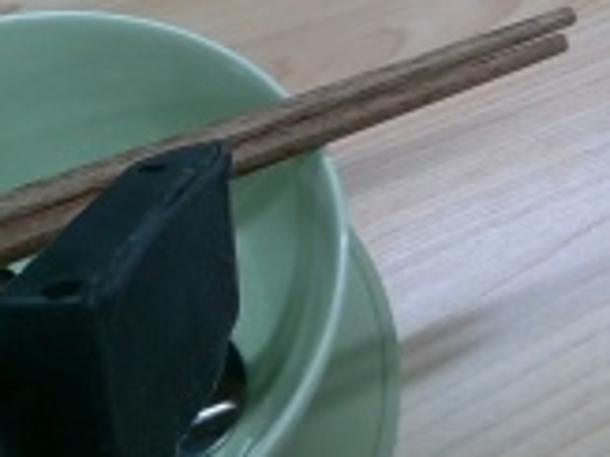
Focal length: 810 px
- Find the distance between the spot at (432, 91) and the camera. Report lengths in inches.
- Approx. 6.6 inches
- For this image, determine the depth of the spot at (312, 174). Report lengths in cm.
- Approx. 16.8 centimetres
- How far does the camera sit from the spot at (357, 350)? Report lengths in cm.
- Approx. 21.3 centimetres
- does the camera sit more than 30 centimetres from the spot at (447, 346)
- No
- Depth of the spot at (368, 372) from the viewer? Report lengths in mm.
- Approx. 210 millimetres
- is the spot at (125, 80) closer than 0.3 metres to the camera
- Yes
